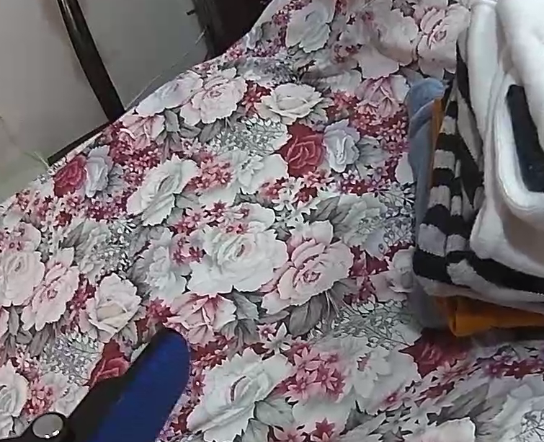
**Question:** Am I right that point column 16, row 29 is closer to the camera than point column 336, row 244, or not?
**Answer:** No

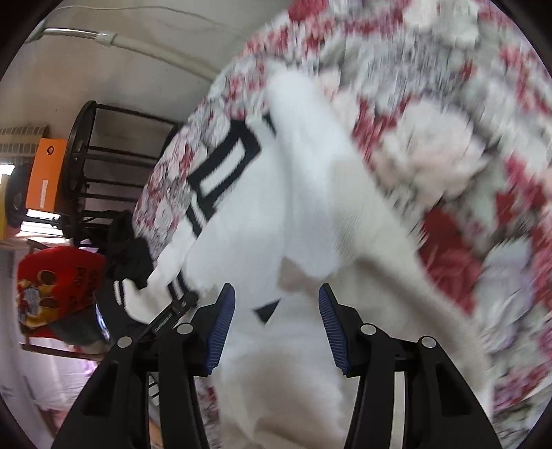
**Question:** Am I right that point column 343, row 157 is closer to the camera than point column 271, row 78, or not?
**Answer:** Yes

